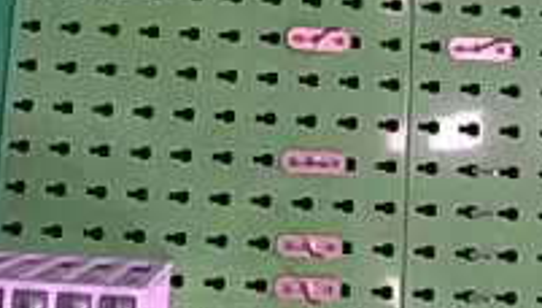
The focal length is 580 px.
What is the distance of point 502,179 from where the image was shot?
707 millimetres

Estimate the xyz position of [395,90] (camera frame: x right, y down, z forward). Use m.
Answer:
(0.158, -0.082, 0.737)

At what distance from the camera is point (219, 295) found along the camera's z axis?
0.706m

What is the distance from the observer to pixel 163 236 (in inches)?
27.68

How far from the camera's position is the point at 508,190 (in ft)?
2.321

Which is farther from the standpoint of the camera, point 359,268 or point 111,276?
point 359,268

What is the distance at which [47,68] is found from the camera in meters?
0.700

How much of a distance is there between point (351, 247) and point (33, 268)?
0.355 meters

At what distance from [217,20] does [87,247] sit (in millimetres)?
312

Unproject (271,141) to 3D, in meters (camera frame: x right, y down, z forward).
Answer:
(0.000, -0.016, 0.705)

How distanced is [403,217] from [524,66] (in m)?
0.238

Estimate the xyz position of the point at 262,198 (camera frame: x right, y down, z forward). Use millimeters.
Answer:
(-10, 53, 730)

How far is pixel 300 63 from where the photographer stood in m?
0.704

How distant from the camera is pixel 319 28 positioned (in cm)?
70.4

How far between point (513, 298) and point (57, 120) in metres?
0.592

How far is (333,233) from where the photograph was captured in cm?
70.7

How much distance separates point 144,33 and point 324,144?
0.266 meters

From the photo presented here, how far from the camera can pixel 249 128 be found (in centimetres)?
70.4

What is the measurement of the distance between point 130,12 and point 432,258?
47.7 centimetres

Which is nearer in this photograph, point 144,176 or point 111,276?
point 111,276
